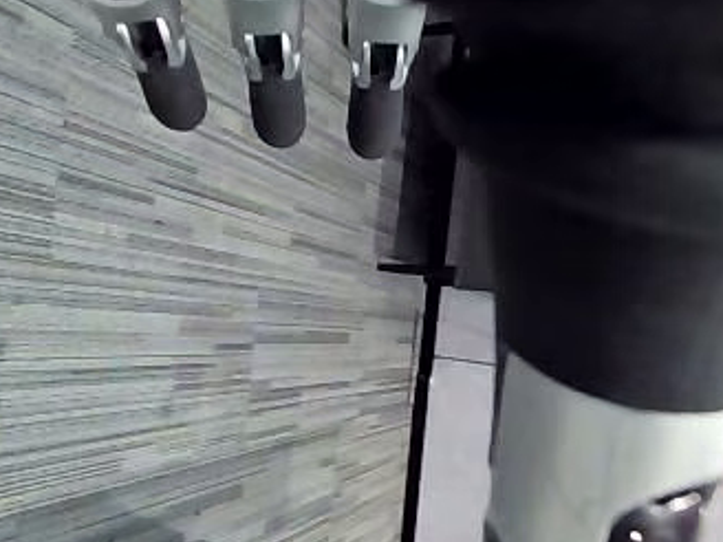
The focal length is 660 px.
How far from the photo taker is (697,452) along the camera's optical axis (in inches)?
2.65

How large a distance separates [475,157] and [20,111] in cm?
88.2

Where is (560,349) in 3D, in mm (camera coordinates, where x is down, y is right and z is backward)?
(8, 19, -64)

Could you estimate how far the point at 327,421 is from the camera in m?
1.598

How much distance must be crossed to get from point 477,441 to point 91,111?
150.6 centimetres

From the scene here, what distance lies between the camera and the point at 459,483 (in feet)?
6.638

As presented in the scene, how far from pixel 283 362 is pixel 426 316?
2.680 ft

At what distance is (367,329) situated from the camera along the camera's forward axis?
1.757 m

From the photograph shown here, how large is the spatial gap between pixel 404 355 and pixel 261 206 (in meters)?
0.879

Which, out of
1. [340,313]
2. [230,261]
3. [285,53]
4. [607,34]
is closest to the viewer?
[607,34]

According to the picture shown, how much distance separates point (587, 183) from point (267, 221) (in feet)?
4.180

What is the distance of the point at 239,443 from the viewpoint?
50.23 inches

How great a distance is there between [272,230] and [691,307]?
1.289 m

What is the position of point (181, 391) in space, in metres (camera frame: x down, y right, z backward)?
(0.205, -0.309, -1.114)

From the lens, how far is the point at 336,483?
5.428 ft

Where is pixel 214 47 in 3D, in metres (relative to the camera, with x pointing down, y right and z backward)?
(-0.374, -0.249, -1.118)

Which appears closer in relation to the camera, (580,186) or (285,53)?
(580,186)

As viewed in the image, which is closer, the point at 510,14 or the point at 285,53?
the point at 510,14

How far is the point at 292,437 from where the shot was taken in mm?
1450

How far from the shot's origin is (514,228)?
0.198 ft

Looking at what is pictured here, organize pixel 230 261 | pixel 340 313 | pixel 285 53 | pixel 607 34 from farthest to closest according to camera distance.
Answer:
1. pixel 340 313
2. pixel 230 261
3. pixel 285 53
4. pixel 607 34

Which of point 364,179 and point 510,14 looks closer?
point 510,14

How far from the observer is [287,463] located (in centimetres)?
144.7
